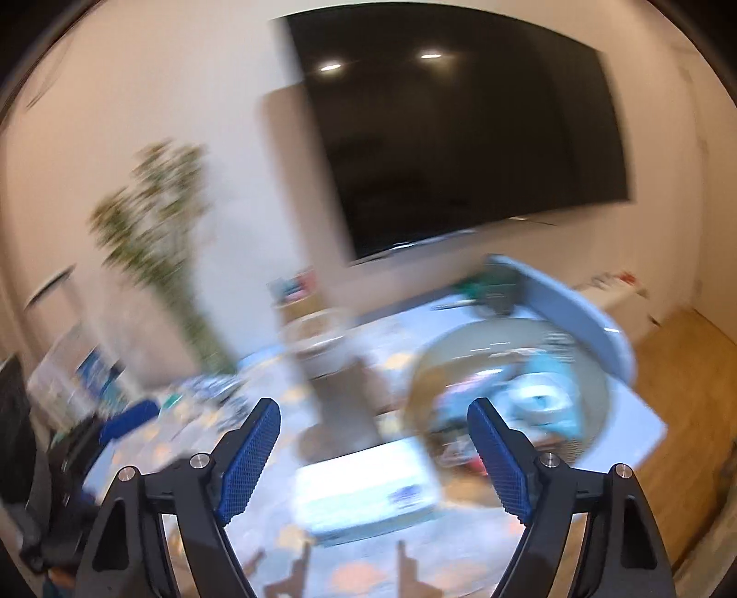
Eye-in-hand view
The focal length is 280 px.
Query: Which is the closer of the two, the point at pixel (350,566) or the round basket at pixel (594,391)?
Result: The point at pixel (350,566).
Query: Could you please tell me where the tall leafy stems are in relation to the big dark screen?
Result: The tall leafy stems are to the left of the big dark screen.
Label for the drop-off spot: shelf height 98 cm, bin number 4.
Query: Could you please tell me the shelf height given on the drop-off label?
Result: The shelf height given on the label is 98 cm.
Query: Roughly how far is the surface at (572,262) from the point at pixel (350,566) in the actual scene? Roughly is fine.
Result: 100 cm.
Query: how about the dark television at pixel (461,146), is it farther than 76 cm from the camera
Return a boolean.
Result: False
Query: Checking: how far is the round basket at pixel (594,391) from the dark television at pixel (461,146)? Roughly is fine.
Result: 49 cm.
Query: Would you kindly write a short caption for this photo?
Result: A blurry view of a cluttered table beneath a wall-mounted screen, with two gripper fingers in the foreground.
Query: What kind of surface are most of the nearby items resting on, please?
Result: A table with a patterned covering
